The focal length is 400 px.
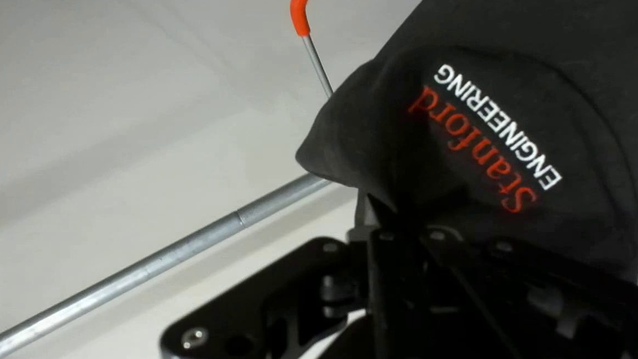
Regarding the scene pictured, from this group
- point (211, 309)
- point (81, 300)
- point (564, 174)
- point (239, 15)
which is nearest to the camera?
point (211, 309)

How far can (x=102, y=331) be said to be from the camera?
596 millimetres

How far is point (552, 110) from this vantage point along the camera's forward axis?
154 mm

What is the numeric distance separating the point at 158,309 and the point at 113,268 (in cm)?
11.3

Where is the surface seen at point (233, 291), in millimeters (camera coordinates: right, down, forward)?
(-21, 28, 100)

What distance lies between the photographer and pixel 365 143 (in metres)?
0.160

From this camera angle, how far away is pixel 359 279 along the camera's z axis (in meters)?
0.123

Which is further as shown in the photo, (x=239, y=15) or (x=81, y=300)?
(x=239, y=15)

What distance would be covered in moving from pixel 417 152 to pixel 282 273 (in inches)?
3.34

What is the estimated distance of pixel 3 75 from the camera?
0.731m

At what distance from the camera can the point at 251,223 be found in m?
0.519

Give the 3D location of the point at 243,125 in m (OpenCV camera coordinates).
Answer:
(-0.140, -0.099, 0.746)

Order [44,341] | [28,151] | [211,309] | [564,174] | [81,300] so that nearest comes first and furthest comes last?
[211,309] → [564,174] → [81,300] → [44,341] → [28,151]

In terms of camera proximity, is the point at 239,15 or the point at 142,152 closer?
the point at 142,152

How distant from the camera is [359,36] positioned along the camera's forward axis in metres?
0.809

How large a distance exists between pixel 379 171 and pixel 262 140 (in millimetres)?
597

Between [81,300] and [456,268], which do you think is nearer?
[456,268]

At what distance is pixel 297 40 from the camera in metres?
0.814

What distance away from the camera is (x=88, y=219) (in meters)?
0.672

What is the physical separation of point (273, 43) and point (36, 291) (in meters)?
0.596

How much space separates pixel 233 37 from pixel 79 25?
28.9 cm

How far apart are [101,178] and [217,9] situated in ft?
1.342

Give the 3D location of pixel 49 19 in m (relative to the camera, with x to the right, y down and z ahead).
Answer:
(-0.512, -0.305, 0.774)
